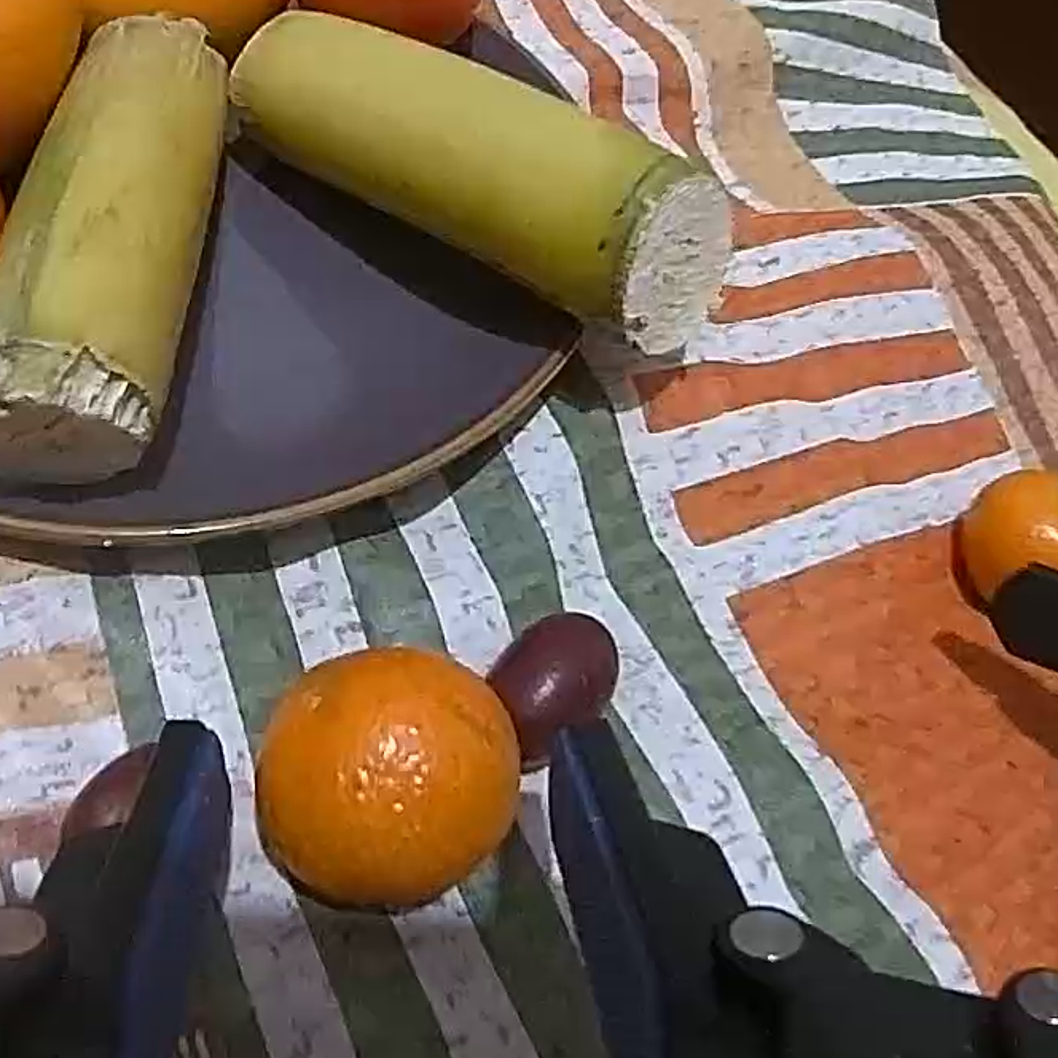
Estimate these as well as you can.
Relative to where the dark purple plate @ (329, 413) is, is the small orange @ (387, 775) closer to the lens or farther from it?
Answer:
Closer
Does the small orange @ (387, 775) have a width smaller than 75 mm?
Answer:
Yes
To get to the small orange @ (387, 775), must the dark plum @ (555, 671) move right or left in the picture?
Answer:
Left
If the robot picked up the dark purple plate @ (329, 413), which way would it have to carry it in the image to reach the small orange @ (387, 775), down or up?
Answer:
Down
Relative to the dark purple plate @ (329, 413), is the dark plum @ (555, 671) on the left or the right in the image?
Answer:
Right
